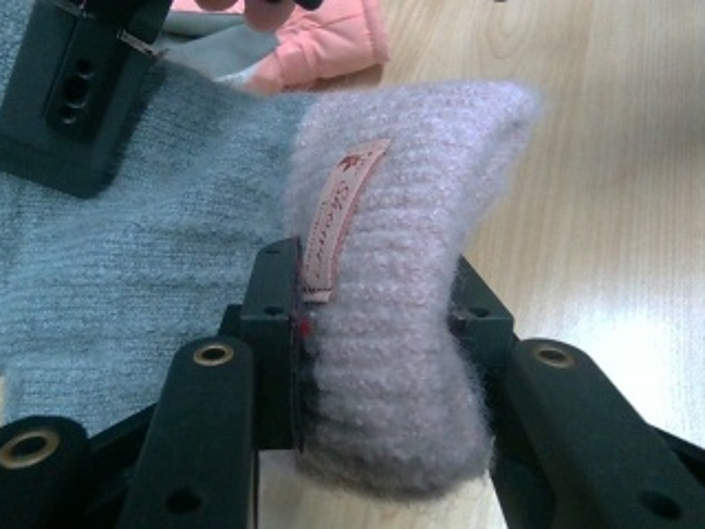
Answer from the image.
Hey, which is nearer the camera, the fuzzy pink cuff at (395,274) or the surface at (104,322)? Looks like the fuzzy pink cuff at (395,274).
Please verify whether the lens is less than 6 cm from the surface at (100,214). No.
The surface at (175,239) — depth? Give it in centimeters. About 10.9 cm.
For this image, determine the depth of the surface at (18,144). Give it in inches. Around 4.5 in.
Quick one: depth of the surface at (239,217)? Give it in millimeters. 115 mm or so.
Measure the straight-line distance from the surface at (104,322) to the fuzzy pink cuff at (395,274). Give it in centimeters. Estimated: 6.5 cm.
